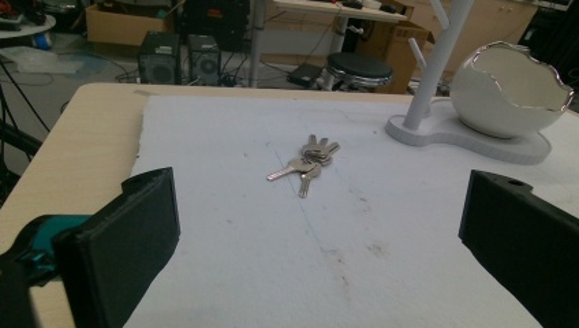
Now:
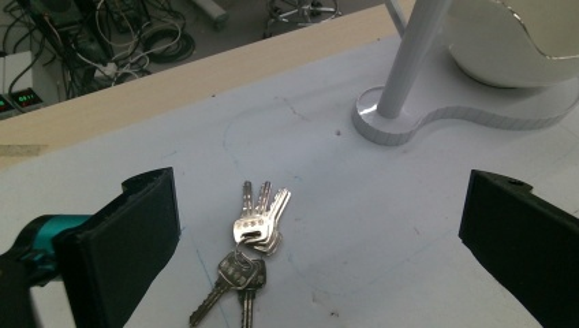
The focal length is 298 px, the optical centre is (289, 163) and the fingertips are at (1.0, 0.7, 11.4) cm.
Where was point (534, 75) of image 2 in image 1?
[511, 121]
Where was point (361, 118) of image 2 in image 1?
[391, 123]
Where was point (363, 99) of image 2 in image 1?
[394, 118]
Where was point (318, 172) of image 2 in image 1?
[360, 143]
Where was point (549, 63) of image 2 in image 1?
[518, 111]
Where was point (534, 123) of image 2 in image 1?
[514, 156]
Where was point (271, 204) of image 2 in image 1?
[328, 145]
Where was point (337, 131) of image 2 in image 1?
[374, 131]
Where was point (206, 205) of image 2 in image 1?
[285, 137]
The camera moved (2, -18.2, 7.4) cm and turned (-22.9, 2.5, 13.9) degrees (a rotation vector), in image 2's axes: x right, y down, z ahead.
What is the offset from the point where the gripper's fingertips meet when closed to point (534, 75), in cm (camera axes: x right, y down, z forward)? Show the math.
Match in image 1: (511, 121)
Lens distortion: small
Without the rotation = (511, 121) rotated by (22.9, -2.5, -13.9) degrees = (497, -74)
Shift in y = -74 − 75 = -149 px
Pixels from centre = -74 − 163 = -237 px
Depth = (focal length × move down − pixels from centre × move ahead) / shift = (298 × (-18.2) − (-237) × 7.4) / (-149) = (-5423.6 − (-1753.8)) / (-149) = -3669.8 / (-149) = 24.6 cm
Right of the camera ≈ 20.5 cm
Down from the camera ≈ -7.4 cm
Offset = (right, down, depth) − fingertips = (20.5, -7.4, 24.6) − (1.0, 0.7, 11.4) = (19.5, -8.1, 13.2) cm
Between the fingers? no
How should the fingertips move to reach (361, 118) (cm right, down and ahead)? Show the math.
Match in image 1: (391, 123)
Lens distortion: small
Without the rotation = (391, 123) rotated by (22.9, -2.5, -13.9) degrees = (362, -37)
Shift in y = -37 − 118 = -155 px
Pixels from centre = -37 − 163 = -200 px
Depth = (focal length × move down − pixels from centre × move ahead) / shift = (298 × (-18.2) − (-200) × 7.4) / (-155) = (-5423.6 − (-1480)) / (-155) = -3943.6 / (-155) = 25.4 cm
Right of the camera = (x − centre x) × depth / focal length = (361 − 289) × 25.4 / 298 = 6.1 cm
Down from the camera = (y − centre y) × depth / focal length = (118 − 163) × 25.4 / 298 = -3.8 cm
Offset = (right, down, depth) − fingertips = (6.1, -3.8, 25.4) − (1.0, 0.7, 11.4) = (5.1, -4.5, 14.0) cm
Between the fingers? no
